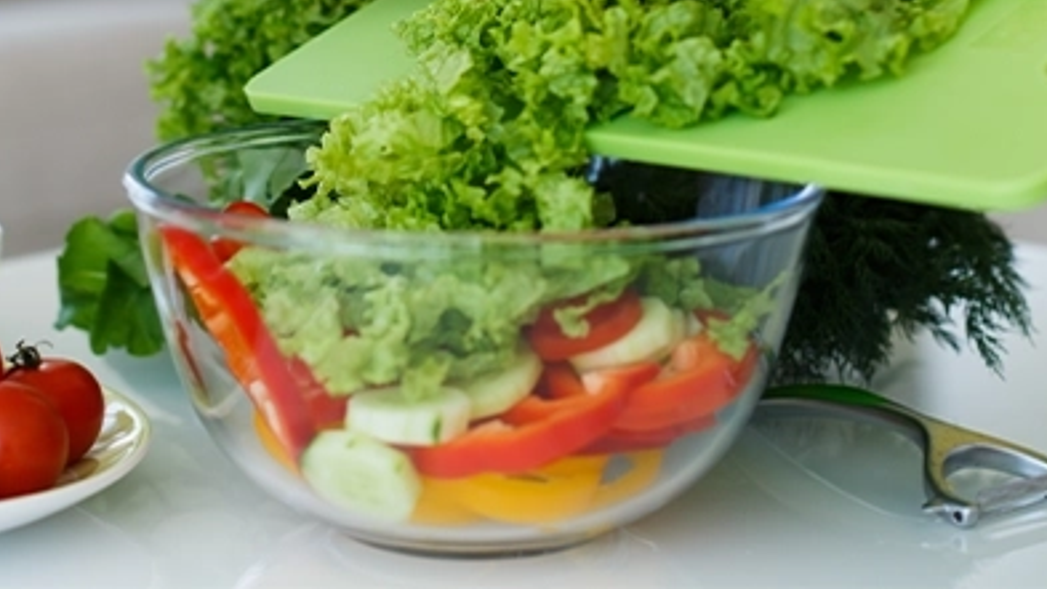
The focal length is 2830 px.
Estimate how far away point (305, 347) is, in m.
0.873
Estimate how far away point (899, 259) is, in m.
1.060
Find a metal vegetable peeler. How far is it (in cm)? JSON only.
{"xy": [944, 454], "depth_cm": 98.4}
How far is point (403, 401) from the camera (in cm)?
86.3
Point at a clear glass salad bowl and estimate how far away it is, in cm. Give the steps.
Position in the image: (467, 345)
Endpoints: (163, 323), (765, 366)
Size in the image = √((765 − 163)² + (366 − 323)²) = 604 px
Real size ≈ 18.8 cm
Depth = focal length × real size / size in the image = 2830 × 18.8 / 604 = 88.1 cm
